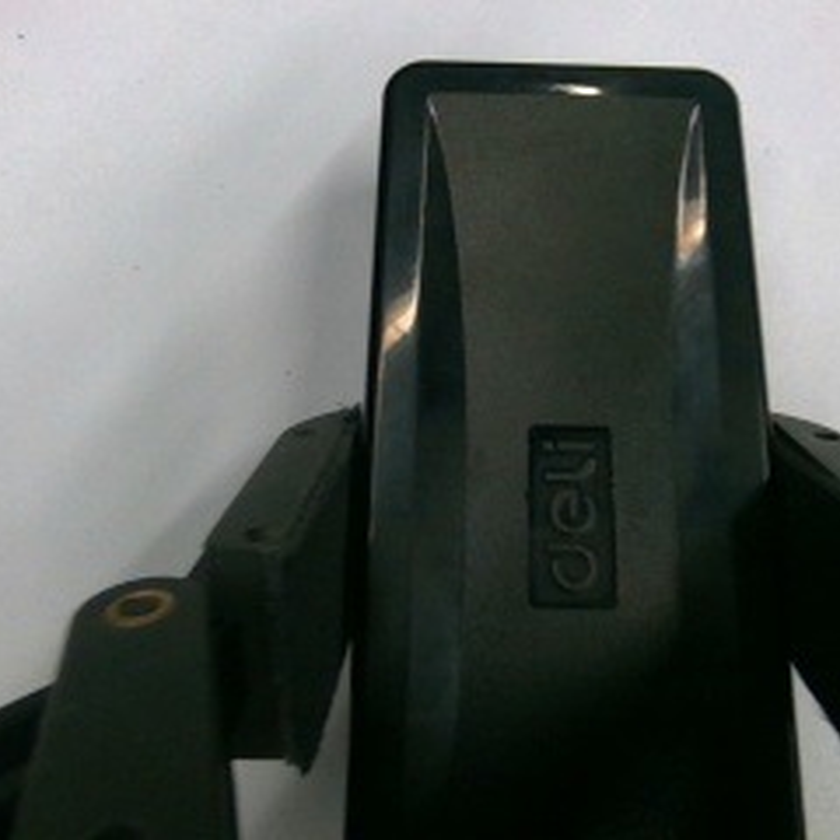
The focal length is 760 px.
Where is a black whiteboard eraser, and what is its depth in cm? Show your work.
Location: (572, 474)
Opposite edges: (372, 449), (764, 449)
Size in the image = 764 - 372 = 392 px
True size ≈ 4.2 cm
Depth = focal length * true size / size in the image = 760 * 4.2 / 392 = 8.1 cm
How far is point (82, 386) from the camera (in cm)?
12.0
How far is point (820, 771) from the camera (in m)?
0.108
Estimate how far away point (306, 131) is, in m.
0.133
